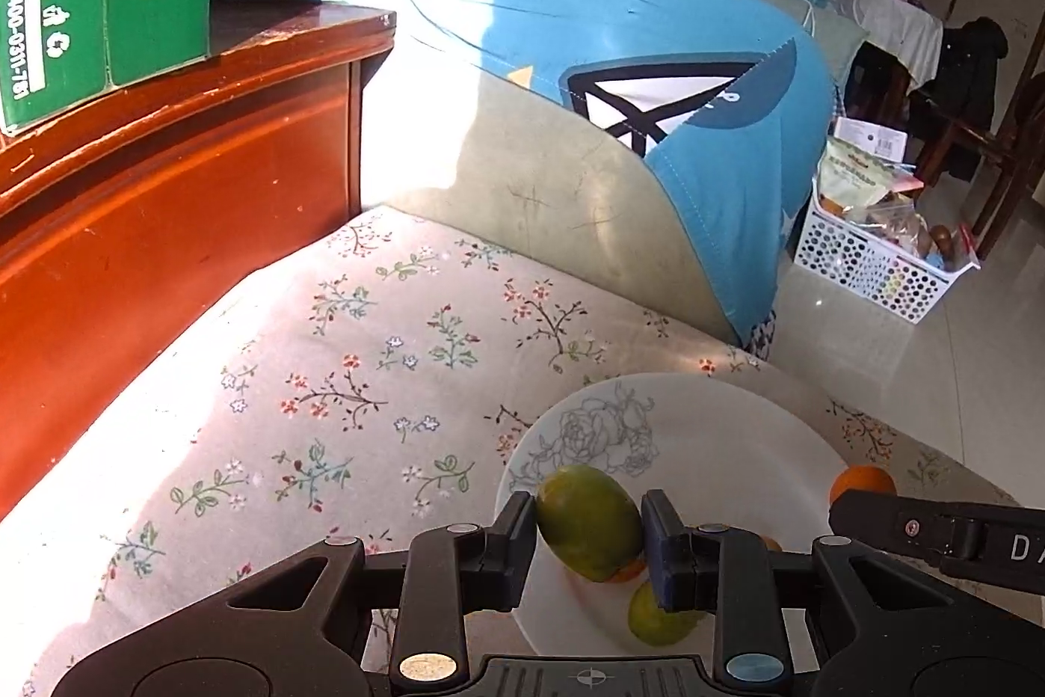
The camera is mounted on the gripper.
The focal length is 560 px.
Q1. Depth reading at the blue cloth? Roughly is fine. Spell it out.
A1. Twenty-nine centimetres.

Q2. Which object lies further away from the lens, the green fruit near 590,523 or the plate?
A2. The plate.

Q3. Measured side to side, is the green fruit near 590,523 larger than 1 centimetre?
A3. Yes.

